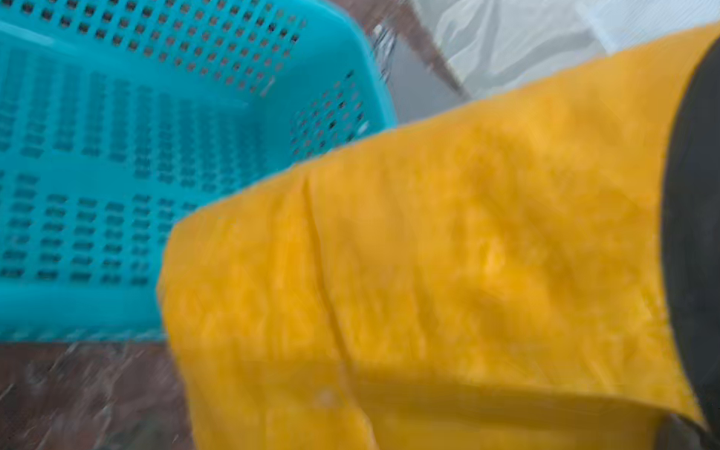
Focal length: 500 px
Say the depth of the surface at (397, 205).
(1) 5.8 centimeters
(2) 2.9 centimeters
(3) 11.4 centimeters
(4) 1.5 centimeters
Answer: 3
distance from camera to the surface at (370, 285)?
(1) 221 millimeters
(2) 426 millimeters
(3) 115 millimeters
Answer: 3
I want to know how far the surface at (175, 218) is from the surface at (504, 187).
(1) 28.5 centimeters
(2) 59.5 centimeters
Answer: 1
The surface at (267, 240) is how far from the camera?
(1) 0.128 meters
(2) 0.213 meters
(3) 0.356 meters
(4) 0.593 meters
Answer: 1
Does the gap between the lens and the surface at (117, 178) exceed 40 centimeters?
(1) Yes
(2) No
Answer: 2
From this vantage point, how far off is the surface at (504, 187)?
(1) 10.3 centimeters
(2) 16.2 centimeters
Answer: 1
